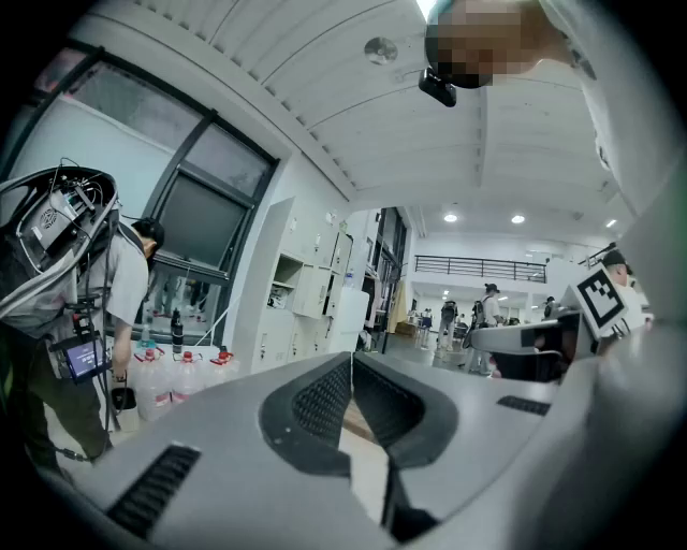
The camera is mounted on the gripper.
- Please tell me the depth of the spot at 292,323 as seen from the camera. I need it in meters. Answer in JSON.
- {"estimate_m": 1.27}
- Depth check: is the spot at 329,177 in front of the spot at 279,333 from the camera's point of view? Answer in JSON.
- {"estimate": false}
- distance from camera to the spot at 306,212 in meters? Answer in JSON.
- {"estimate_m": 1.29}
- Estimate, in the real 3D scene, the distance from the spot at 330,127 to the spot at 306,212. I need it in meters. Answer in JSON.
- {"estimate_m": 1.14}
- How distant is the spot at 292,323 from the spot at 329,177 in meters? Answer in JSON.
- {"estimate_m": 1.91}
